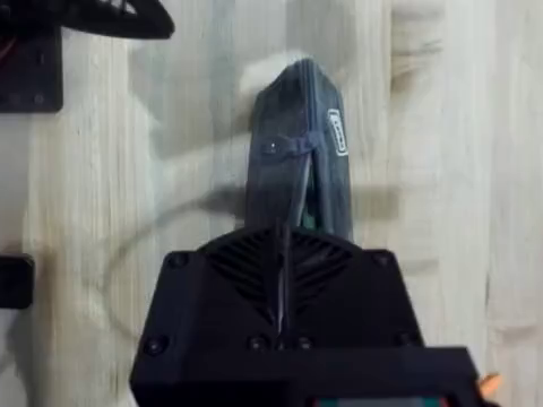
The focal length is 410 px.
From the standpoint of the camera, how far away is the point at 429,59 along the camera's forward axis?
36.1 centimetres

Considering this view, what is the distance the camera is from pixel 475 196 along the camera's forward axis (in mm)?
367

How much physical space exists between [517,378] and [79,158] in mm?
442

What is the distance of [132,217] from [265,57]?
0.608 feet

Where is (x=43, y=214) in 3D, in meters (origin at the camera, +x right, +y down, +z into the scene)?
(-0.204, 0.010, 0.374)

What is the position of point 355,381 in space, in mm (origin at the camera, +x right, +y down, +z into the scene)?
(20, 43, 100)

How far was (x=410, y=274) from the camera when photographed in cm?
37.2

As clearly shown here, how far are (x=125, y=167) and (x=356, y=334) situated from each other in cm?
29.9

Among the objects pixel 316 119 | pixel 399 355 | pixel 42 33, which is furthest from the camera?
pixel 42 33

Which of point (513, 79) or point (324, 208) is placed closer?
point (324, 208)

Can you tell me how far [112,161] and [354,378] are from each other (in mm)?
324

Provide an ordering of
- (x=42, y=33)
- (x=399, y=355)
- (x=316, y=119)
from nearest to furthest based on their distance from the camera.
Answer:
(x=399, y=355), (x=316, y=119), (x=42, y=33)

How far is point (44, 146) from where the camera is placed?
0.370 meters

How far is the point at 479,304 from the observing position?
0.373 metres

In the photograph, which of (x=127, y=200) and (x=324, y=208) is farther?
(x=127, y=200)

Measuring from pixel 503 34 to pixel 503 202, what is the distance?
14.9 centimetres

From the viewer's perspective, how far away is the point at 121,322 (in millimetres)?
379

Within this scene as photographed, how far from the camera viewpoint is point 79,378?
384mm

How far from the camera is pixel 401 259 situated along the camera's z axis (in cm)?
37.1

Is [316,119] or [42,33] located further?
[42,33]

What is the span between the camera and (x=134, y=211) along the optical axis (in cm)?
37.3

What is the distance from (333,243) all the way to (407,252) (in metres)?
0.226

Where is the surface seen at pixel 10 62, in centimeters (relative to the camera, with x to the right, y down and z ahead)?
(-22.2, -12.0, 35.2)
